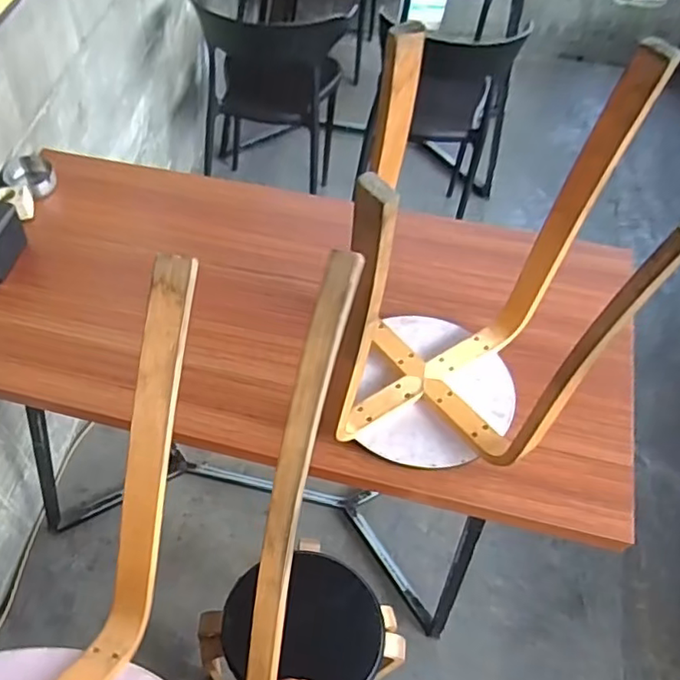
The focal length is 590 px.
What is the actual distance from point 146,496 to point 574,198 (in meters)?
0.63

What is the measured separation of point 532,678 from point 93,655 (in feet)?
3.98

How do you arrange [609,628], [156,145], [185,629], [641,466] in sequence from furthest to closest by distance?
[156,145] → [641,466] → [609,628] → [185,629]

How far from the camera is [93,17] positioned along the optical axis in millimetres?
1492

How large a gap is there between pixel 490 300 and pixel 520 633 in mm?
862

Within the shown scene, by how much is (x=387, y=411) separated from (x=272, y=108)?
4.368ft

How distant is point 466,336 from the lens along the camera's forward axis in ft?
3.36

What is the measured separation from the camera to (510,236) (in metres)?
1.09

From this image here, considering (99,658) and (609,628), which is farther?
(609,628)

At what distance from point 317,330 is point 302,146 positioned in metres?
2.01

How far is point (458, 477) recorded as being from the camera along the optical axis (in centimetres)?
90.2

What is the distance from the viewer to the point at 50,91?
133.0cm

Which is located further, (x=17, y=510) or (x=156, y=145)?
(x=156, y=145)

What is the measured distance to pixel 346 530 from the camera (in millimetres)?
1547

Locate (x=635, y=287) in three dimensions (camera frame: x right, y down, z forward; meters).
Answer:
(0.264, -0.035, 0.620)

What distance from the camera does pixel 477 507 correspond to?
0.89 metres

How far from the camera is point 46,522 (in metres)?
1.44

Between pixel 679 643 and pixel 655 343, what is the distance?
1017mm

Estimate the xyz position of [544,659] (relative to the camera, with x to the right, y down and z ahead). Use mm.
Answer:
(498, 787, 1398)

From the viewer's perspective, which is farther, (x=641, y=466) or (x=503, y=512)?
(x=641, y=466)

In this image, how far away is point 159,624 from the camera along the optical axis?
1242 mm

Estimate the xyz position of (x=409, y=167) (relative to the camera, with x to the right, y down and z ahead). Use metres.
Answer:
(0.230, -0.598, 2.497)

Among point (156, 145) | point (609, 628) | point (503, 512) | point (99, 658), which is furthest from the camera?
point (156, 145)
